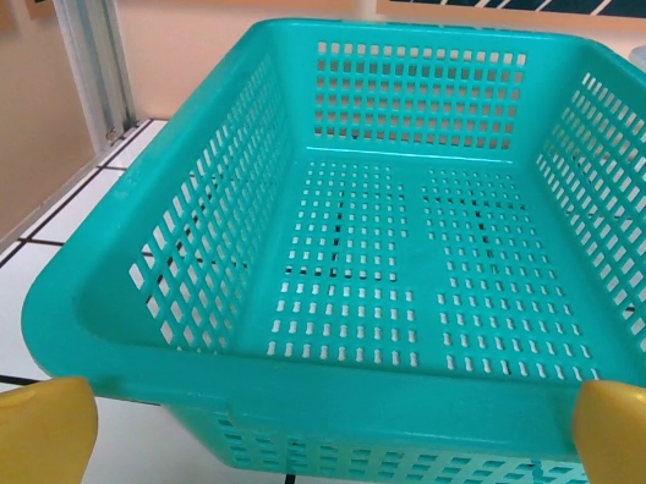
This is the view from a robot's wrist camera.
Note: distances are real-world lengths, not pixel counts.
What is the distance between pixel column 305, row 474 and pixel column 516, row 482, measured point to point? Tell me briefly.
roughly 7.9 centimetres
How far is pixel column 538, row 86 from me, looking through this camera? Tell me briefly.
37.4 centimetres or so.
Okay, how far behind pixel column 619, row 400 does pixel column 579, row 213 sit? Tell me briefly.
Pixel column 579, row 213 is farther by 23.0 centimetres.
From the camera, how far is pixel column 499, row 66? Tell me briefly.
Estimated at 37.5 centimetres.
Work out how far pixel column 387, row 479 is from the camera's viewpoint. Tell me briefly.
Around 18.3 centimetres.
